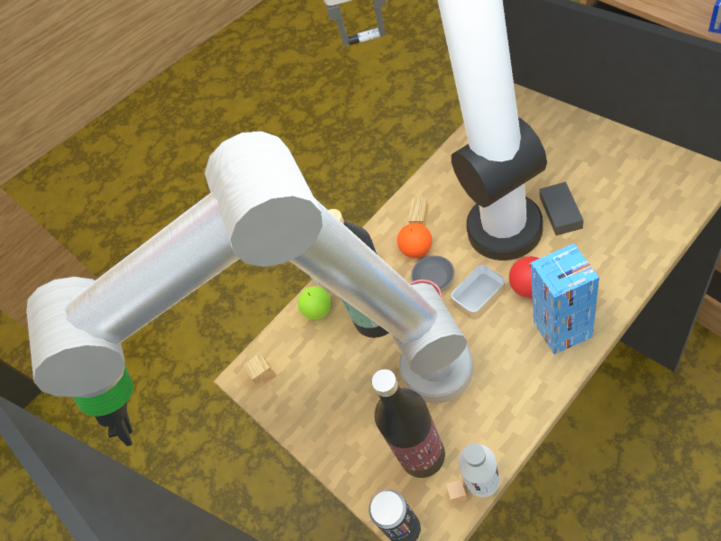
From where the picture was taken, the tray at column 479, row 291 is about 119.5 centimeters away.
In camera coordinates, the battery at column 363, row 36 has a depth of 134.3 centimeters.
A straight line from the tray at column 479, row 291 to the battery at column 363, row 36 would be 58.4 centimeters long.
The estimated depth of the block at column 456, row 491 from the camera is 99.0 centimeters.
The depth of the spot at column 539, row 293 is 101.4 centimeters.
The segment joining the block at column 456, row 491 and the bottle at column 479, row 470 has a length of 9.5 centimeters.
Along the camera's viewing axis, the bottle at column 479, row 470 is 91.7 centimeters out.
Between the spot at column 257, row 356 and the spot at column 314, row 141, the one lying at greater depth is the spot at column 314, row 141.
